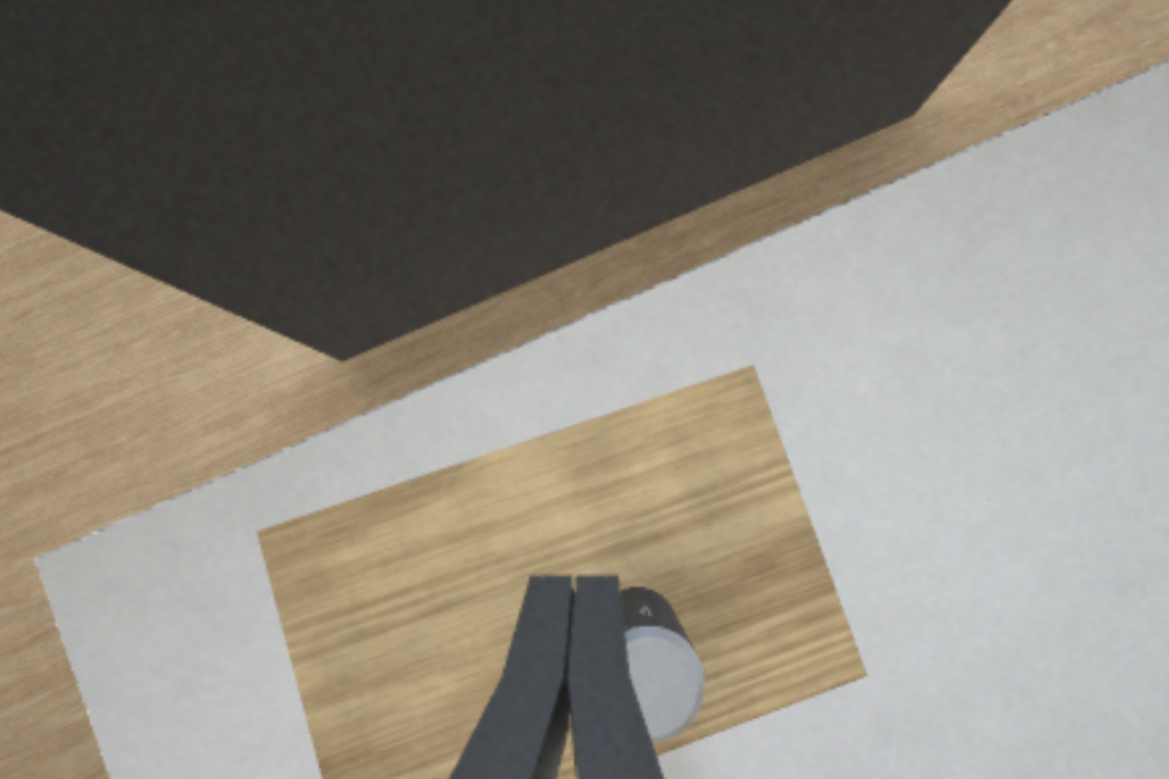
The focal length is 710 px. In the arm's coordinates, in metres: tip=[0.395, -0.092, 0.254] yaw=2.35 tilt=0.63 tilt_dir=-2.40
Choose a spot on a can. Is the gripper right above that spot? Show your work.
Can: at (662, 664)
Spot straight below the gripper: (595, 515)
Error right in the picture ≈ 0.034 m
Error up in the picture ≈ -0.063 m
Picture right, in the arm's axes = (cos(yaw), sin(yaw)) = (cos(2.35), sin(2.35)) = (-0.703, 0.711)
Picture up, in the arm's axes = (-sin(yaw), cos(yaw)) = (-0.711, -0.703)
Move = error right * picture right + error up * picture up = 0.034 * (-0.703, 0.711) + (-0.063) * (-0.711, -0.703) = (0.021, 0.068) m
Target = tip + move = (0.395, -0.092) + (0.021, 0.068) = (0.416, -0.024) m
Length of the move = sqrt(0.021^2 + 0.068^2) = 0.071 m
Lined up (within 0.02 m)? 0.071 >= 0.02, so no
